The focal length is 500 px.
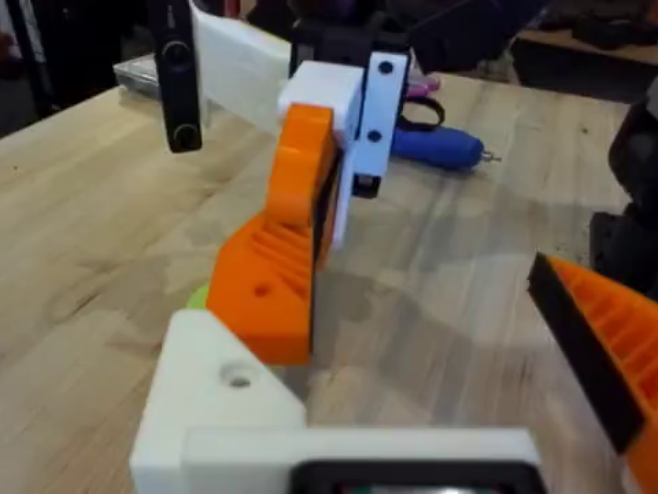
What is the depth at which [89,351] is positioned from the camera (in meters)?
0.362

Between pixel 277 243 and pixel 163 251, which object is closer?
pixel 277 243

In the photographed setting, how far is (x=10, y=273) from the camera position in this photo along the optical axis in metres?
0.426

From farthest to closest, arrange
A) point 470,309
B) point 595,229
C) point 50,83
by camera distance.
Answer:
point 50,83
point 595,229
point 470,309

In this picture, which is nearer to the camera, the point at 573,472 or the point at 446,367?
the point at 573,472

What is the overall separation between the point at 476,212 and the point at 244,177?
0.872 feet

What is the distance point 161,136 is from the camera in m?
0.661

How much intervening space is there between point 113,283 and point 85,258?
0.048 metres

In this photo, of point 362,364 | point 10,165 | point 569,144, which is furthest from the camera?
point 569,144

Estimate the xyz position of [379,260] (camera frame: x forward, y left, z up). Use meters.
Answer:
(0.476, -0.047, -0.012)

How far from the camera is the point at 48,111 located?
8.827 feet

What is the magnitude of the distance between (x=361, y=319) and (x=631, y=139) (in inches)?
9.28

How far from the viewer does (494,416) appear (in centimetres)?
34.8

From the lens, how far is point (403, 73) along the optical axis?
0.866ft

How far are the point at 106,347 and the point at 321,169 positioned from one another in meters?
0.248

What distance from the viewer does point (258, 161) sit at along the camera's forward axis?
0.620 m

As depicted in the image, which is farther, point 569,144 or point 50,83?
point 50,83

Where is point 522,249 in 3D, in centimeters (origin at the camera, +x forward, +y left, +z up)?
(50.6, -19.1, -0.2)

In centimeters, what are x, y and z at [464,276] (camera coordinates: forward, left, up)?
(46.6, -12.3, -2.7)

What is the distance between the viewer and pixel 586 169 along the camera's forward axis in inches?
25.88

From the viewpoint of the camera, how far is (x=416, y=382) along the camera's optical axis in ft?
1.197

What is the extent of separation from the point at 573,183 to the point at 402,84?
0.441m

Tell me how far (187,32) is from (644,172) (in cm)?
32.1
